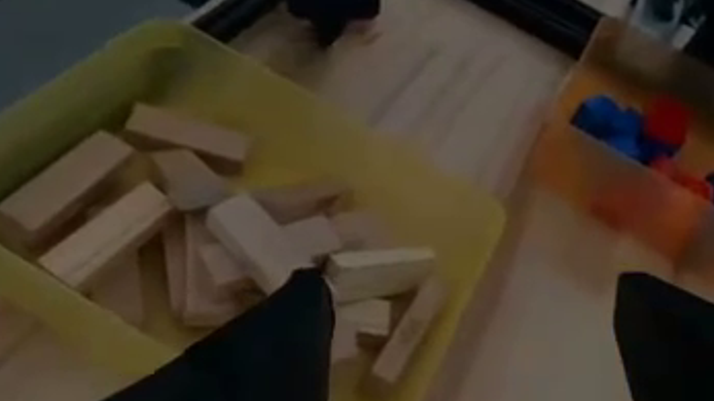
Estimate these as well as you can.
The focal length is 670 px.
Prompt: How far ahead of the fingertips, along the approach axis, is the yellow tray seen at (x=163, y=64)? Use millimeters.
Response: About 337 millimeters

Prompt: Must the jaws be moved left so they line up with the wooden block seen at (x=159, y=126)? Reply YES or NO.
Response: YES

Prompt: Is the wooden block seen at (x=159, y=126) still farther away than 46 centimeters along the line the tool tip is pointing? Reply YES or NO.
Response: NO

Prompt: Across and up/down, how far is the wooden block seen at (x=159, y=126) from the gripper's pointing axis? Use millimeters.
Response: 180 millimeters to the left, 51 millimeters down

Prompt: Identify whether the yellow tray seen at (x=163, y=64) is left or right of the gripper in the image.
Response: Left

